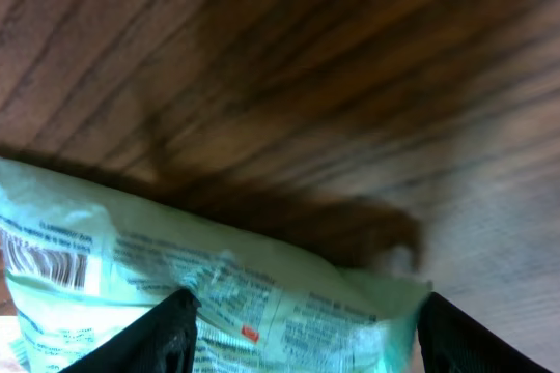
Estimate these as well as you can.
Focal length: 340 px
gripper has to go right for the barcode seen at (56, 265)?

No.

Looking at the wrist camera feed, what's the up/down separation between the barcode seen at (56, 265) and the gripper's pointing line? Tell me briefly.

Roughly 1.2 centimeters up.

